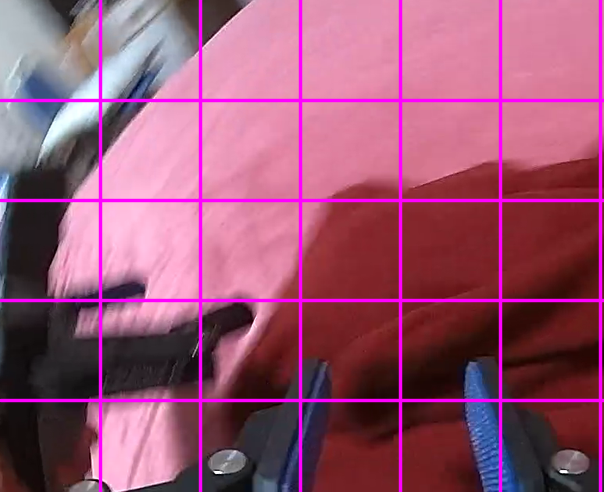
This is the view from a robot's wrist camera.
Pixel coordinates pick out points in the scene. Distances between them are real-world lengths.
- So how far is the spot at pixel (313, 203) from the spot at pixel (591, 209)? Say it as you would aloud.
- twenty centimetres
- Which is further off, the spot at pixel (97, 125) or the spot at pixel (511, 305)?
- the spot at pixel (97, 125)
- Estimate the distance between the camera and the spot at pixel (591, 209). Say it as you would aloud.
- nineteen centimetres
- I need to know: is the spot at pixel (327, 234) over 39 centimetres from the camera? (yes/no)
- no
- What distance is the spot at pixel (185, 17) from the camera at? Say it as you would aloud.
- one hundred eighty-eight centimetres
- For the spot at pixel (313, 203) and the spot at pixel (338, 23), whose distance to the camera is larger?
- the spot at pixel (338, 23)
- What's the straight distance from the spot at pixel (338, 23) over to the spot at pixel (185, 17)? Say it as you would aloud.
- one hundred fifty-eight centimetres
